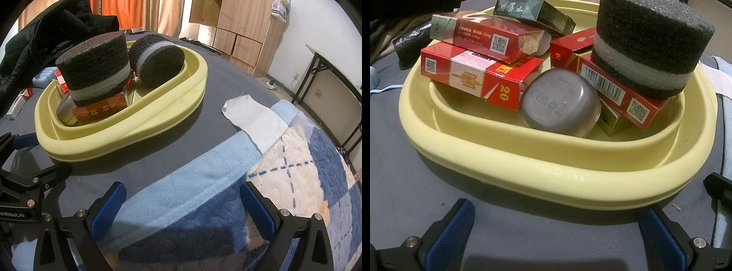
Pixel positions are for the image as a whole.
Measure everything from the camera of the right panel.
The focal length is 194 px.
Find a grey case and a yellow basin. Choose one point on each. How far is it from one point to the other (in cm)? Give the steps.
Grey case: at (561, 104), depth ≈ 10.7 cm
Yellow basin: at (557, 172), depth ≈ 8.1 cm
Difference across the image ≈ 3.5 cm
Depth difference = 10.7 − 8.1 = 2.6 cm
Distance = √(difference across the image² + depth difference²) = √(3.5² + 2.6²) = 4.4 cm
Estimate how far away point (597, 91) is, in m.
0.118
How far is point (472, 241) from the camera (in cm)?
9.5
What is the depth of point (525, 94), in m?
0.117
